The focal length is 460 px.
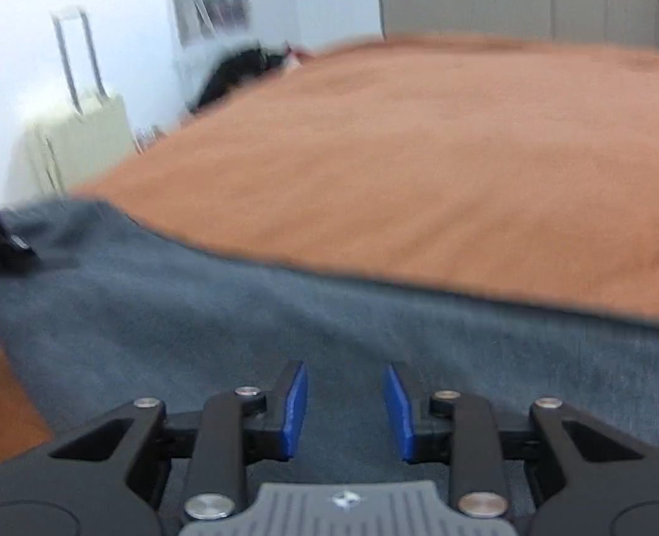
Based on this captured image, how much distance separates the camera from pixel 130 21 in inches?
63.95

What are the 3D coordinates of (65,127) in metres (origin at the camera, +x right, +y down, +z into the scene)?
(-0.843, -0.440, 1.254)

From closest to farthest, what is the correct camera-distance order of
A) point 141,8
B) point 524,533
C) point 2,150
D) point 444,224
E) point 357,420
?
point 524,533 → point 357,420 → point 444,224 → point 2,150 → point 141,8

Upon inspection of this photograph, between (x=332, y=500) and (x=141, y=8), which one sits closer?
(x=332, y=500)

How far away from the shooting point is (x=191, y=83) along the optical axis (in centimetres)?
205.5

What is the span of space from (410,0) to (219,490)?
316.1 centimetres

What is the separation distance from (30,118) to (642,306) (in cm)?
169.3

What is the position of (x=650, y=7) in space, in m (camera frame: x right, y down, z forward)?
(2.033, -1.673, 2.086)

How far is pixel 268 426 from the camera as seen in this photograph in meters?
0.090

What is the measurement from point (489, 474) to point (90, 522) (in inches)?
2.37

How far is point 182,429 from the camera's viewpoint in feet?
0.279

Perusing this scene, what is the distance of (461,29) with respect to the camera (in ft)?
8.585

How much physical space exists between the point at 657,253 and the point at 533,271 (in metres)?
0.081

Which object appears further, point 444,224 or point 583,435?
point 444,224

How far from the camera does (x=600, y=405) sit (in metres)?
0.127

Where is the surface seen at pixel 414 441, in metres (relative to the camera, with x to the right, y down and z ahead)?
(0.016, 0.033, 0.084)

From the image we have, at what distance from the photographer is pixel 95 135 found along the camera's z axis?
4.429 ft

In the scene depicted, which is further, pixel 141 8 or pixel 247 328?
pixel 141 8

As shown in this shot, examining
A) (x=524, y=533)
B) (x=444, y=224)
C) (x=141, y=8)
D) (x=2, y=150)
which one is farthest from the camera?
(x=141, y=8)

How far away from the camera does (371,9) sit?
9.065ft

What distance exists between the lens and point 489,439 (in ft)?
0.242

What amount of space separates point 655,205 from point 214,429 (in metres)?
0.296

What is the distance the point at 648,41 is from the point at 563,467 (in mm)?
3306
